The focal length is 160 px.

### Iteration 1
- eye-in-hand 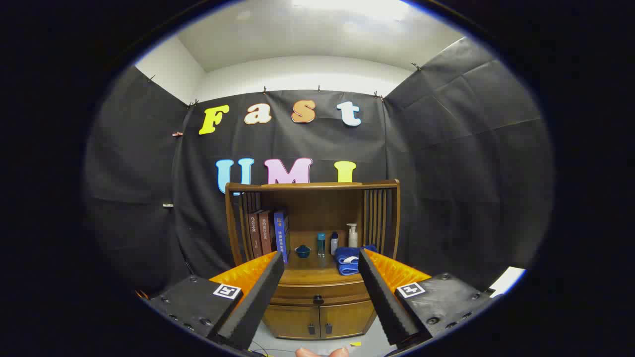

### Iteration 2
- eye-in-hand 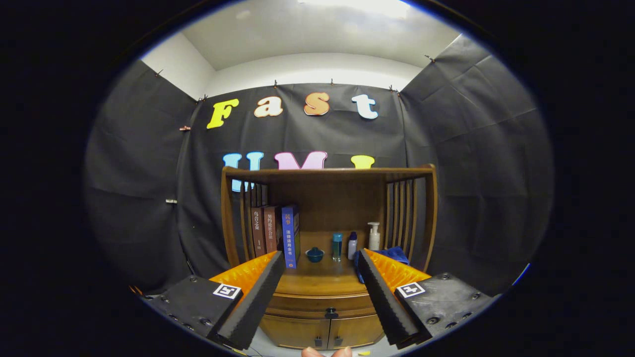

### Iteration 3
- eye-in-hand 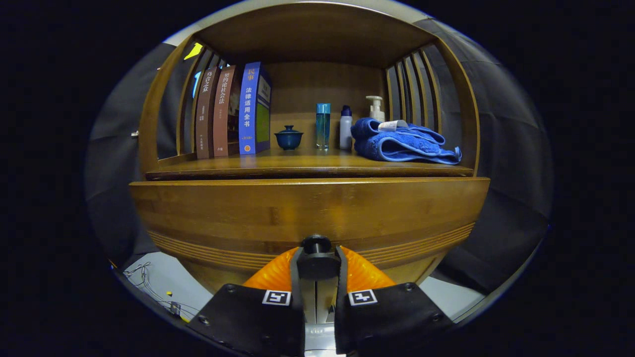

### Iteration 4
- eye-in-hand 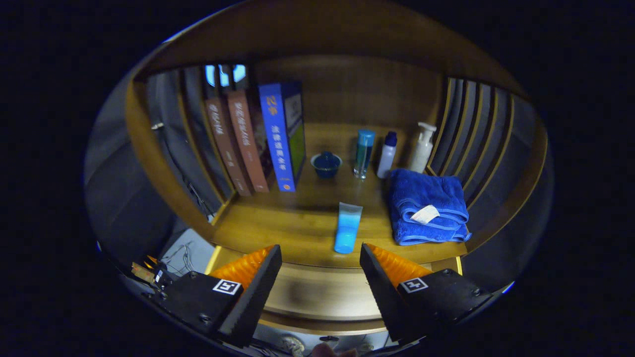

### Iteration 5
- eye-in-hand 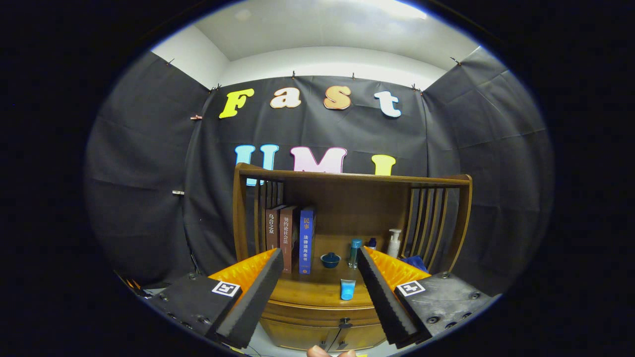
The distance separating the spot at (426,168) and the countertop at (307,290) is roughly 110.1 cm.
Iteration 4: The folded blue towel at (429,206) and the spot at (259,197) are 36.8 cm apart.
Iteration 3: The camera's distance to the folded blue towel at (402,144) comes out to 20.6 cm.
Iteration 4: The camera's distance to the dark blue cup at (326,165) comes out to 41.8 cm.
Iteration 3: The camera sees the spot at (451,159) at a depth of 21.6 cm.
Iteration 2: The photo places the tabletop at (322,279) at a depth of 43.2 cm.
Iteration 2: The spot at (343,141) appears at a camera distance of 110.1 cm.
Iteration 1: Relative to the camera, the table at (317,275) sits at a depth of 52.2 cm.
